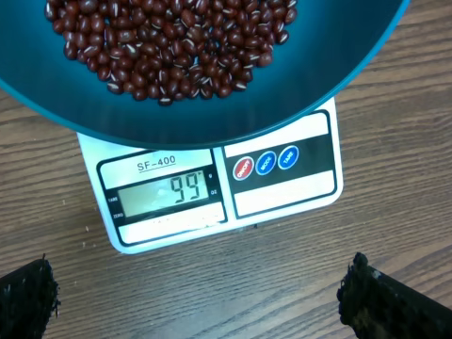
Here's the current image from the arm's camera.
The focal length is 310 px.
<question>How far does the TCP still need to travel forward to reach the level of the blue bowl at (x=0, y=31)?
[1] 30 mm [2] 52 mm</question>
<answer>2</answer>
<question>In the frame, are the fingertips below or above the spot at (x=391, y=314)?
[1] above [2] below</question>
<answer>1</answer>
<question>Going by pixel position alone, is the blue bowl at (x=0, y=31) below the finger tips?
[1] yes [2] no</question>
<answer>2</answer>
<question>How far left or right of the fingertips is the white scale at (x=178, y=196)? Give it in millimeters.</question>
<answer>Left by 16 mm</answer>
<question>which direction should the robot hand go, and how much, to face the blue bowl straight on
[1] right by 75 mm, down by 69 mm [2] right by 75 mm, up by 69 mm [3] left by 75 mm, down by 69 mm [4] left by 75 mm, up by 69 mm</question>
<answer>4</answer>
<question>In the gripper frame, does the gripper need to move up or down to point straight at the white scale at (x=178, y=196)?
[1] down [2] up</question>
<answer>1</answer>
